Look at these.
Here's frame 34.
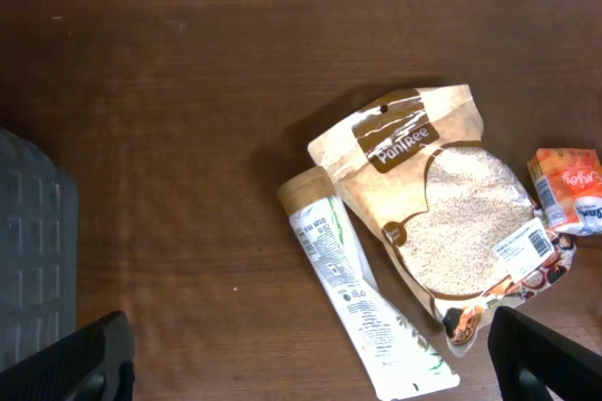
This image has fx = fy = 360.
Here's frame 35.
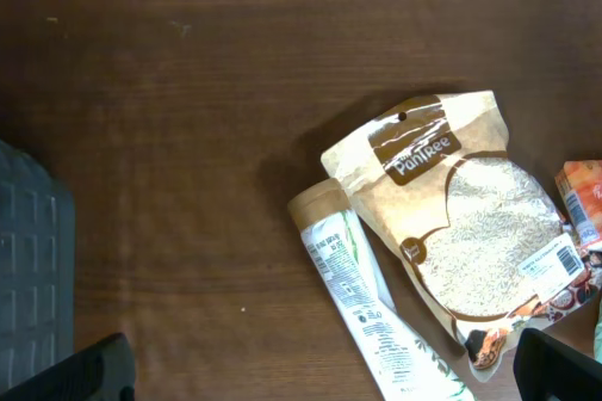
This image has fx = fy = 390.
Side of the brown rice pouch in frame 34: right.
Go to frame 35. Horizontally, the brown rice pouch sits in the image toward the right.
